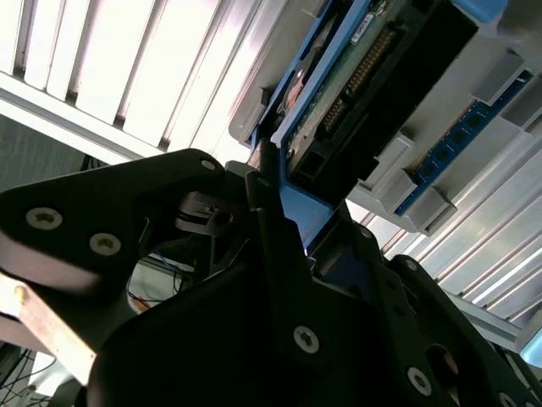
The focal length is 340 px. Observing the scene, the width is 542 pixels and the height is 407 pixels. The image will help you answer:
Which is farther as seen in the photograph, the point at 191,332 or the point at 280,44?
the point at 280,44

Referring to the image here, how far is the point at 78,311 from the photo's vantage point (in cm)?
6.6

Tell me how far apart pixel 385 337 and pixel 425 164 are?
232mm

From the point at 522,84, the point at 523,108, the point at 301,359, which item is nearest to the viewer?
the point at 301,359

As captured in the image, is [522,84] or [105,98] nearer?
[522,84]

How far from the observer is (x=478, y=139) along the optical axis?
273 mm

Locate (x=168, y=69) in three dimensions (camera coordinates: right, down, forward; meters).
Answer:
(-0.078, -0.101, 0.255)

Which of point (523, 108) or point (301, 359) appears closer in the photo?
point (301, 359)

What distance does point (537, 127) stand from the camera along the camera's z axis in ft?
0.80

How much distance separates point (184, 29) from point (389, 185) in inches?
8.08

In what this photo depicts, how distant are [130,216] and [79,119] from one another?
0.805 feet

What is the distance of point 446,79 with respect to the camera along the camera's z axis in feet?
0.81

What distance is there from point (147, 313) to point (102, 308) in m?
0.01

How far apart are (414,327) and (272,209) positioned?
50 mm

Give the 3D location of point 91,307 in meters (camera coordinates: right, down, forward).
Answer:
(-0.036, 0.022, 0.067)

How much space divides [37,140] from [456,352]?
1.42 m

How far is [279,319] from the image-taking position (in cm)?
6.7

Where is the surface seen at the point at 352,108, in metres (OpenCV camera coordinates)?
(0.028, -0.031, 0.114)

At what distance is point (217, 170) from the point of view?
0.11 meters

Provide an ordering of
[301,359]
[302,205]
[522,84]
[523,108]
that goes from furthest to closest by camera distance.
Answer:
[523,108]
[522,84]
[302,205]
[301,359]

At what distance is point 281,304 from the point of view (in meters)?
0.07

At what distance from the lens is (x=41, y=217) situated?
6.9cm

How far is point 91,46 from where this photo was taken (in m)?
0.25
